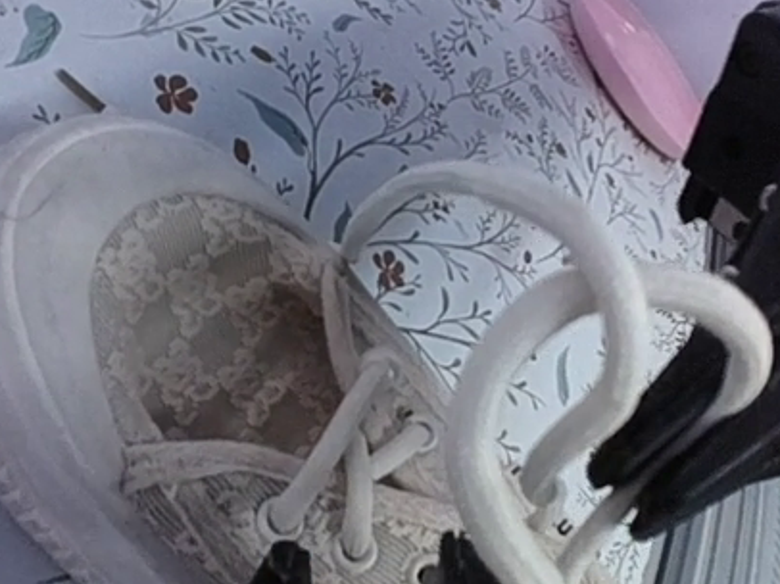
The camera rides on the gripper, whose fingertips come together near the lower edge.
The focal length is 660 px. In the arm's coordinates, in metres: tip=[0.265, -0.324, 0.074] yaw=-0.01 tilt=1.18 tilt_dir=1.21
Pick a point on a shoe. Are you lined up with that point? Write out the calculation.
Shoe: at (162, 365)
Spot straight below the gripper: (375, 564)
Offset right in the image ≈ -0.027 m
Offset up in the image ≈ 0.038 m
Image right, in the arm's axes = (cos(yaw), sin(yaw)) = (cos(-0.01), sin(-0.01)) = (1.000, -0.010)
Image up, in the arm's axes = (-sin(yaw), cos(yaw)) = (0.010, 1.000)
Move = offset right · image right + offset up · image up = -0.027 · (1.000, -0.010) + 0.038 · (0.010, 1.000) = (-0.027, 0.038) m
Target = tip + move = (0.265, -0.324) + (-0.027, 0.038) = (0.238, -0.286) m
Length of the move = √((-0.027)² + 0.038²) = 0.047 m
Lined up (within 0.02 m)? 0.047 ≥ 0.02, so no
